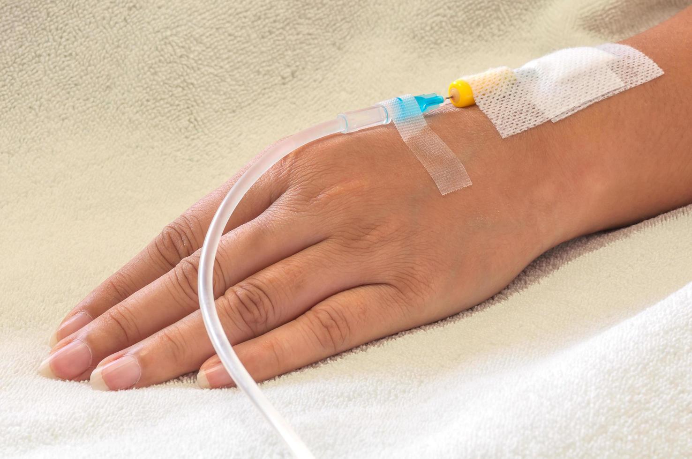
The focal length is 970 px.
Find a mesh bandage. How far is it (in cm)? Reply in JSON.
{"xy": [558, 84], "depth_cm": 33.1}
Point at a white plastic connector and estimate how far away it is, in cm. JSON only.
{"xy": [364, 118], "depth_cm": 30.4}
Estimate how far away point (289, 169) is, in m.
0.315
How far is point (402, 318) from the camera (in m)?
0.294
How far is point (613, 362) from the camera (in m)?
0.236
